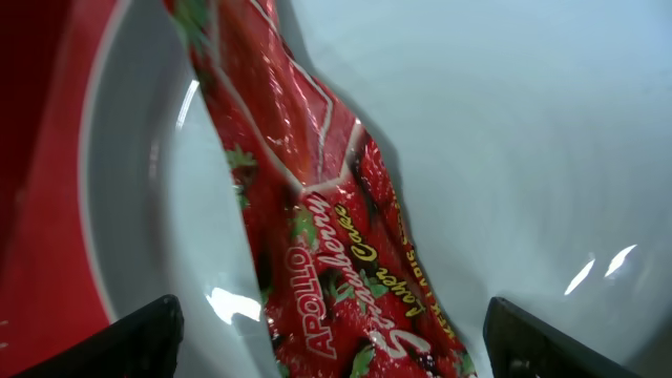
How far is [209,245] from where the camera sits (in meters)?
0.11

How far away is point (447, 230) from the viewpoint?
0.317 ft

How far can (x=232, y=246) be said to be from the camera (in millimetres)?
108

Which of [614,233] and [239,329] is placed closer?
[614,233]

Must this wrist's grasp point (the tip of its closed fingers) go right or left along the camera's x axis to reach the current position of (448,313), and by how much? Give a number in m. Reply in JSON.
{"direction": "right", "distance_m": 0.034}

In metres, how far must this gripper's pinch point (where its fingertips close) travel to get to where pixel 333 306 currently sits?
0.004

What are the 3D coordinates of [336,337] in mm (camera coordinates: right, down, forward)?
(1, 43, 98)

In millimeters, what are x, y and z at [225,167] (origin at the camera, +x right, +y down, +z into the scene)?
(-33, -6, 105)

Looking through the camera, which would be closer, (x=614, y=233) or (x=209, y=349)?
(x=614, y=233)

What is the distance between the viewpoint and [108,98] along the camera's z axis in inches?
3.67

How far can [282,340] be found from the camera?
100 mm

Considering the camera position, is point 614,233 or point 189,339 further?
point 189,339

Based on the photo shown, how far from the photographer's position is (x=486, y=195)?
0.308ft

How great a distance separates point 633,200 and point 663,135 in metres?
0.02

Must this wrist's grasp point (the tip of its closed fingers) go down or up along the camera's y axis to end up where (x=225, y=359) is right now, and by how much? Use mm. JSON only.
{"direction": "down", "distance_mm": 21}

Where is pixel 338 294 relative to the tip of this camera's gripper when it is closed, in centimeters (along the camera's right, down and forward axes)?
(0.2, -0.4, 0.3)

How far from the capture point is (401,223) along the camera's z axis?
95mm

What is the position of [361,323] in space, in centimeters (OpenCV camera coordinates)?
(0.8, 3.9, 9.6)

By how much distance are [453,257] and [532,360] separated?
3.1 centimetres

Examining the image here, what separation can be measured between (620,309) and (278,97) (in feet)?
0.35

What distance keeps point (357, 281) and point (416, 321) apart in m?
0.02

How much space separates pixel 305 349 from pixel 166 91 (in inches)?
3.38

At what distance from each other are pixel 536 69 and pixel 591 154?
0.03 meters

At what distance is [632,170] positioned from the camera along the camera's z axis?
85 mm

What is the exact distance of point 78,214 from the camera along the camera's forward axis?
12.2cm
